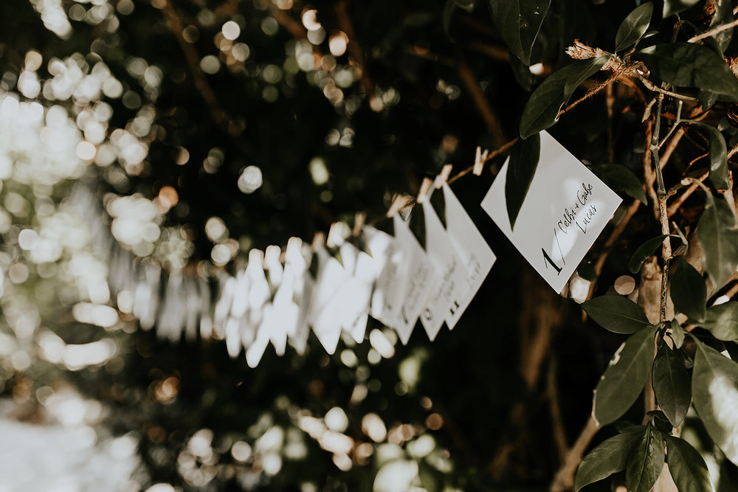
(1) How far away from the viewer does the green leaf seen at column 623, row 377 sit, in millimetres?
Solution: ~332 mm
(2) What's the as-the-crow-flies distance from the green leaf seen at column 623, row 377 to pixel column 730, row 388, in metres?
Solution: ~0.054 m
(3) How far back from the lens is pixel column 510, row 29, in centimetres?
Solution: ~33.6 cm
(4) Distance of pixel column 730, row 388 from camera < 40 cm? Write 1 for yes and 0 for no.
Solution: 1
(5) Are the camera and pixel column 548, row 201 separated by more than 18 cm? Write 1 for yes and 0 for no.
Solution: 1
